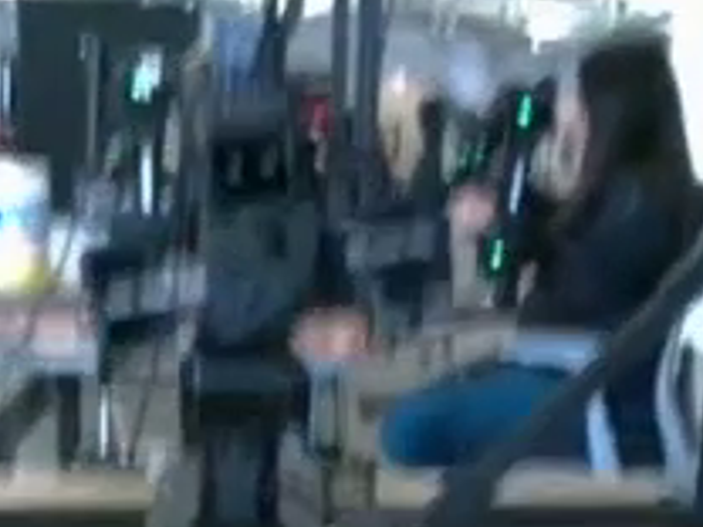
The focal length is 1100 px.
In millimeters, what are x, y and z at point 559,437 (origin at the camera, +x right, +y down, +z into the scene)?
(153, 127, 781)

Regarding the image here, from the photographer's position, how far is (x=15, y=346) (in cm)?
188.8

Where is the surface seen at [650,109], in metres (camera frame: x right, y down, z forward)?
(0.546, -0.276, 1.973)

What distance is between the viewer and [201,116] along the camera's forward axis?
604mm

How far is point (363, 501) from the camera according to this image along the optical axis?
2.657ft

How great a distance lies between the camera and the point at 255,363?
2.387ft

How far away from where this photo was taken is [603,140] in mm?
1983

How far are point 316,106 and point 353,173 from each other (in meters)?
0.042

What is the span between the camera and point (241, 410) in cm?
74.6

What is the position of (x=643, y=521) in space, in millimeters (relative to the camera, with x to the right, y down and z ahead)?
(222, 195, 795)

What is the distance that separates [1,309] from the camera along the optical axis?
77.34 inches

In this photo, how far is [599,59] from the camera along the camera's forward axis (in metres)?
2.006

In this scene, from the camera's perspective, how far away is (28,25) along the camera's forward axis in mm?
2961
